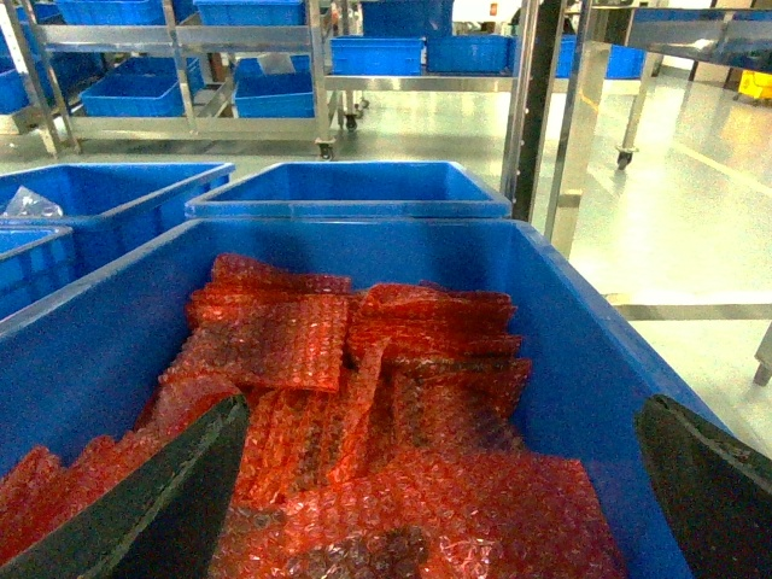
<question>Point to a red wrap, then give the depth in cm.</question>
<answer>314,349, 38.1 cm</answer>
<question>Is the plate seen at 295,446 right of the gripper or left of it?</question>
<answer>The camera can't see the plate from here.</answer>
